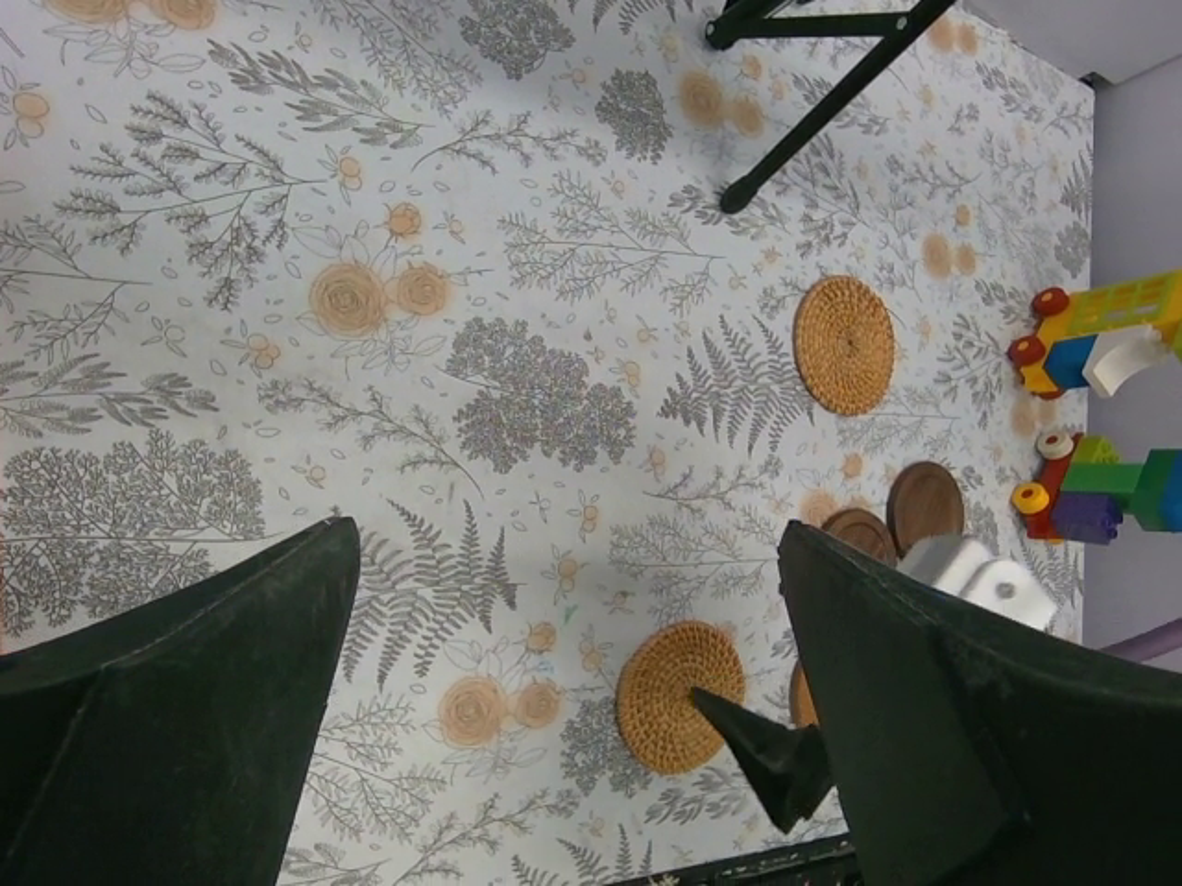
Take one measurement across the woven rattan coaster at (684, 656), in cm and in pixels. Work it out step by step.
Actual size ≈ 9.8 cm
Edge pixels: (646, 765), (710, 625)
Size in pixels = √((710 − 646)² + (765 − 625)²) = 154 px
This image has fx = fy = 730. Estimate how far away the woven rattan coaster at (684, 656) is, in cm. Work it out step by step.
Distance from the camera = focal length × actual size / size in pixels = 730 × 9.8 / 154 = 46.5 cm
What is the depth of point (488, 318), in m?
0.420
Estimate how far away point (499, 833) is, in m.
0.416
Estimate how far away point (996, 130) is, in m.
0.664
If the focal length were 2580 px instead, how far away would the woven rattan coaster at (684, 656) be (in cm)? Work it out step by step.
Distance from the camera = focal length × actual size / size in pixels = 2580 × 9.8 / 154 = 164.2 cm
